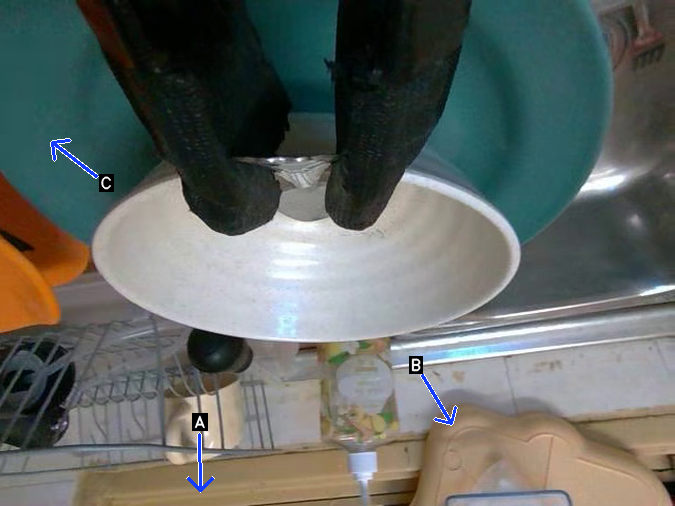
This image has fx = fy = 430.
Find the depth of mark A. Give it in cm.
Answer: 54.7
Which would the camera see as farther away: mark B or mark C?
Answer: mark B
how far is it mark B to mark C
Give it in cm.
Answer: 49.3
